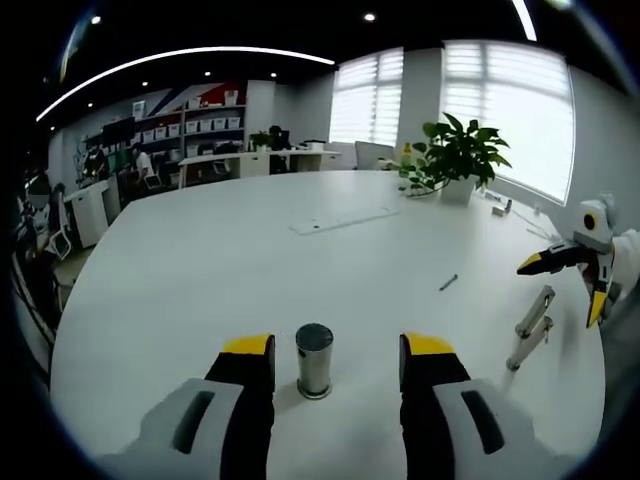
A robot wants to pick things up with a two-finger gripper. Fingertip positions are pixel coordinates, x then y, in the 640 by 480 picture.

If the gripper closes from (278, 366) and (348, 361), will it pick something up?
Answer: Yes

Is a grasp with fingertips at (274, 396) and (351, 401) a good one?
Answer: No

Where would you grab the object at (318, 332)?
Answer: [[279, 362], [347, 365]]

